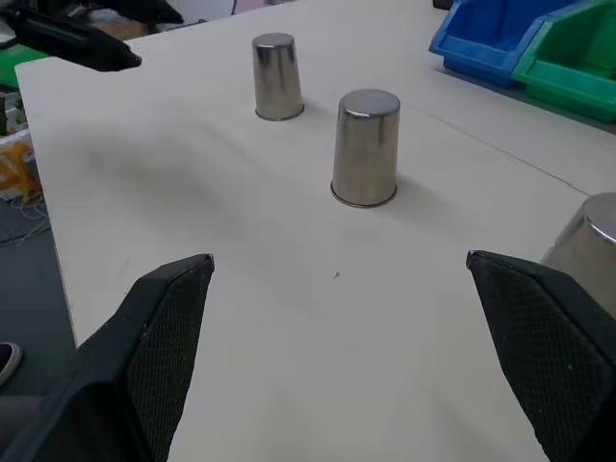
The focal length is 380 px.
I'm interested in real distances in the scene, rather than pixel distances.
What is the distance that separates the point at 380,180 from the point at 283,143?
12.6cm

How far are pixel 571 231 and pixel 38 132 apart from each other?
1.720 ft

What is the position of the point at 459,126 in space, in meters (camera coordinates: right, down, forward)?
(0.166, -0.112, 0.402)

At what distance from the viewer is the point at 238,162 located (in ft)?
1.210

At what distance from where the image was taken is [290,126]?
1.370 feet

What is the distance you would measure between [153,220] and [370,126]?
0.619ft

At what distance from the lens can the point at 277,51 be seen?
0.382 m

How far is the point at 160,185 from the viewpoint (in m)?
0.347

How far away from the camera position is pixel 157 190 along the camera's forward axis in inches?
13.41

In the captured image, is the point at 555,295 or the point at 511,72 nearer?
the point at 555,295

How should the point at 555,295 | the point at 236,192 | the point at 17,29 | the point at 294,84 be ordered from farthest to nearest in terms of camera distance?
the point at 294,84
the point at 236,192
the point at 17,29
the point at 555,295

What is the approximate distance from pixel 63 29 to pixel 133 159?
0.151m

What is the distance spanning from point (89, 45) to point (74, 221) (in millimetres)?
146

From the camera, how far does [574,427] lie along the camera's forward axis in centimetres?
6.3

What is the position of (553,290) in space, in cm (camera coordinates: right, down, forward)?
(4.8, 1.1, 7.2)

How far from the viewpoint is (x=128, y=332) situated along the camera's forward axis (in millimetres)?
63

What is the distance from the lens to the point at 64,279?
0.274 m

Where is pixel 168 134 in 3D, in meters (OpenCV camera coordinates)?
(-0.148, -0.107, 0.413)

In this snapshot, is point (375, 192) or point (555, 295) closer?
point (555, 295)

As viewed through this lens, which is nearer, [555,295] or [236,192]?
[555,295]

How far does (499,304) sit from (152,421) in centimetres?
7.7

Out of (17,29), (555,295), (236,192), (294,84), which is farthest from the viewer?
(294,84)

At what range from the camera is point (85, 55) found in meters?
0.247
